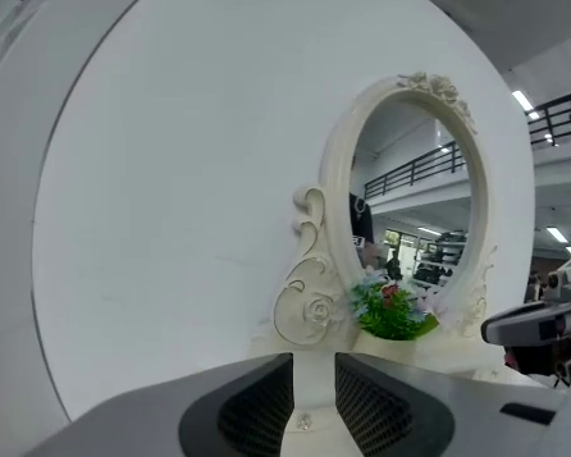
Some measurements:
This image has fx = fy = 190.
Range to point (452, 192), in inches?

It's roughly 16.8 in from the lens.

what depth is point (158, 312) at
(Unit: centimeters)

Around 36.8 cm.

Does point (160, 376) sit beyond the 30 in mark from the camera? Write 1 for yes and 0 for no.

0

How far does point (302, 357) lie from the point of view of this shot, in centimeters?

Point (302, 357) sits about 32.6 cm away.

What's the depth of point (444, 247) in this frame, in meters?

Close to 0.419 m.

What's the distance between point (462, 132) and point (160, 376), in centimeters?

Estimated: 104.8 cm.

